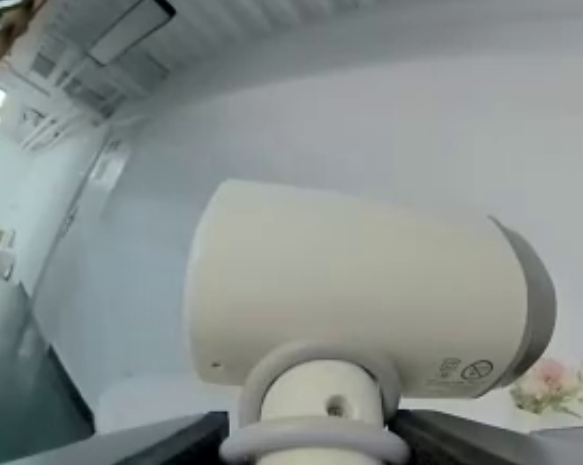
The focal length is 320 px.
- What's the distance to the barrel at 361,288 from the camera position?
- around 0.10 metres
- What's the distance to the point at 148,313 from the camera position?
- around 1.43 metres
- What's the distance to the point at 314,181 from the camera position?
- around 1.18 metres
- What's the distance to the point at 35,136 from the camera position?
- around 3.77 metres
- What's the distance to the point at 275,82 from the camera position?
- around 1.63 metres
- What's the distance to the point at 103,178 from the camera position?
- around 2.52 metres
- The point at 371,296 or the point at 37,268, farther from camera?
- the point at 37,268
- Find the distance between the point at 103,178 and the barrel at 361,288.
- around 2.94 metres
